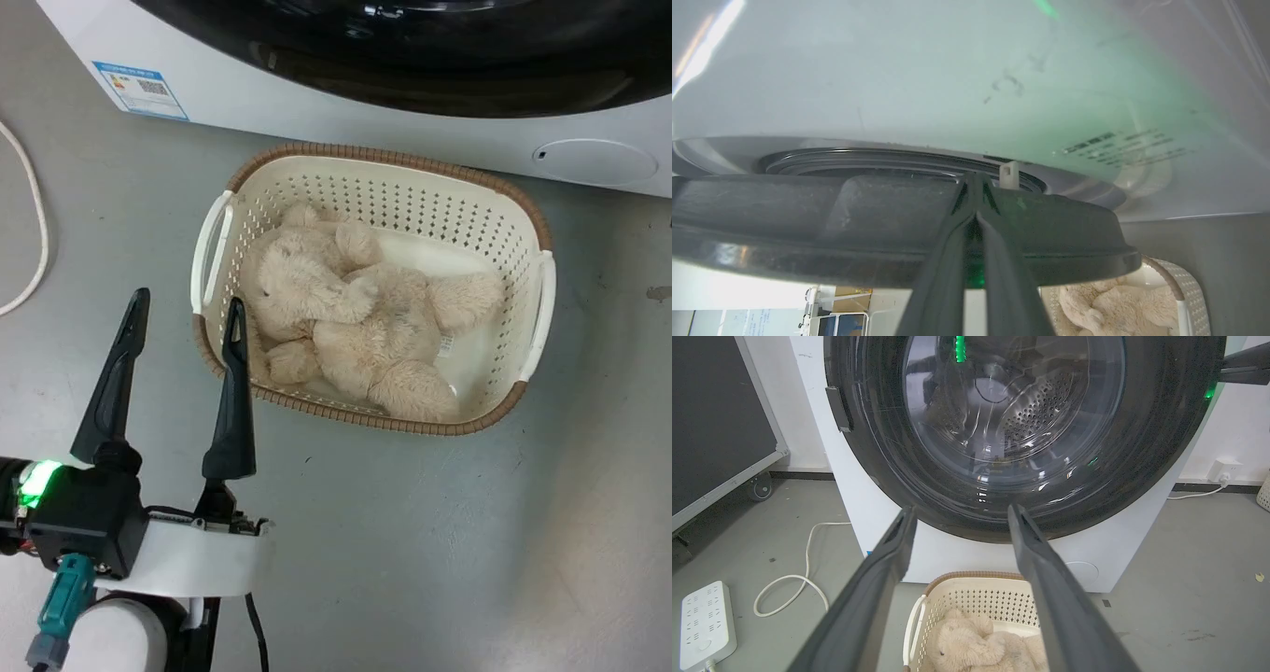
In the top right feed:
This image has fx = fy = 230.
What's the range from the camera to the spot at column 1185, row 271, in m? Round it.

~0.38 m.

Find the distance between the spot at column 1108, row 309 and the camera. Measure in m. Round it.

~0.42 m.

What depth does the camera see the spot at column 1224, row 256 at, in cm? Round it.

~37 cm.

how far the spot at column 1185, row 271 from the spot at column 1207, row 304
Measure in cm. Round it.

~7 cm.

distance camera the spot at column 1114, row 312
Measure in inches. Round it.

~16 in.

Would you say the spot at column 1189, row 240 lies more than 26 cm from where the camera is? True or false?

True.

